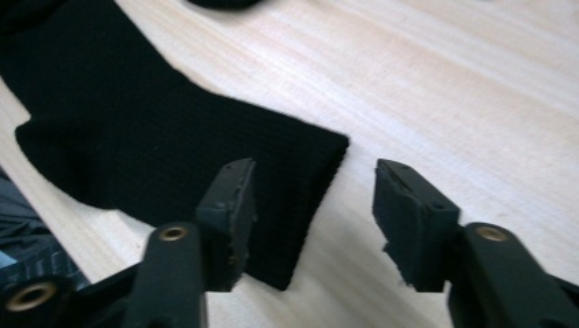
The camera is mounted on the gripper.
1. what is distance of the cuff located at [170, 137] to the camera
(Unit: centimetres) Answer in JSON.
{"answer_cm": 15.1}
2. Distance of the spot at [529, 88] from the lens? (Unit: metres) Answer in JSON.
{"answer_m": 0.137}
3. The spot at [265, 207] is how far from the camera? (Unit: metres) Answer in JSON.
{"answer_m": 0.117}
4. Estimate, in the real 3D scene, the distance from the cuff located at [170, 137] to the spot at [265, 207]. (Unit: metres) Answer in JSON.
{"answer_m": 0.069}
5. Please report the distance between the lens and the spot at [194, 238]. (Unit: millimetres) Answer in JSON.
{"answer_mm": 64}
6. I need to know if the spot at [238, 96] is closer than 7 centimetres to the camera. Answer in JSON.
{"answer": false}
